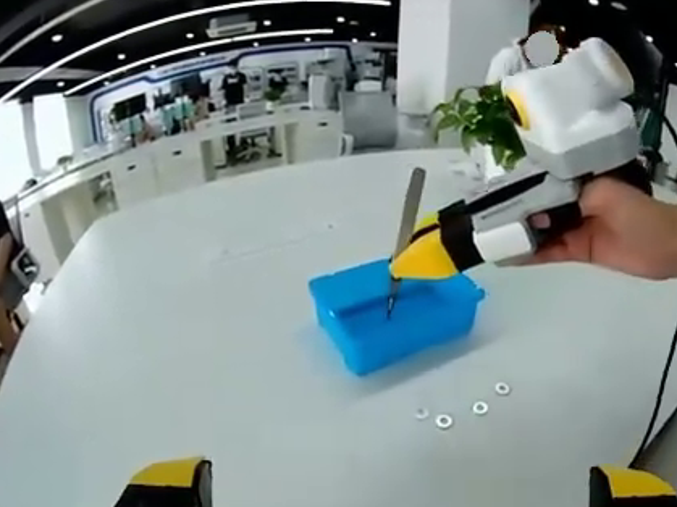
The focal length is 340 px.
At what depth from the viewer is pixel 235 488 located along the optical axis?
22.7 cm

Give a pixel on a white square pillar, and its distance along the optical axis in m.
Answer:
(458, 18), 2.345 m

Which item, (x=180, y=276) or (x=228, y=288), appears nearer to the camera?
(x=228, y=288)

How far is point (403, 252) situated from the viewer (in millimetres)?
226

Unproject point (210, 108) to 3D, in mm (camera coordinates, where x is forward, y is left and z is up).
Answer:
(4788, 2078, 2298)

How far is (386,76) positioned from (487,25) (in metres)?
2.999

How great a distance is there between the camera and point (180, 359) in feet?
1.211

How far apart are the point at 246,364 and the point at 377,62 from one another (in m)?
5.925

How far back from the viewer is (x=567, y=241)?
191 mm

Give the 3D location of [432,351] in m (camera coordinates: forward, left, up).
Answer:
(0.347, -0.100, -0.106)

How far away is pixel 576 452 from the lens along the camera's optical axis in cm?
20.7

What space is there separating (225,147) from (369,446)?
184.15 inches

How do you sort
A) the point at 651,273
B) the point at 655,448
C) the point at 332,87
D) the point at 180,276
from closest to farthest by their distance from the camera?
the point at 651,273
the point at 655,448
the point at 180,276
the point at 332,87

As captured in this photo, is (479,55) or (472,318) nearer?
(472,318)

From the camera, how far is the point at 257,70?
487.0 centimetres

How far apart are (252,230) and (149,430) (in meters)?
0.446

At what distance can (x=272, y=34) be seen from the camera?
4.646 metres

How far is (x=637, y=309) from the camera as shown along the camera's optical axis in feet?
1.185
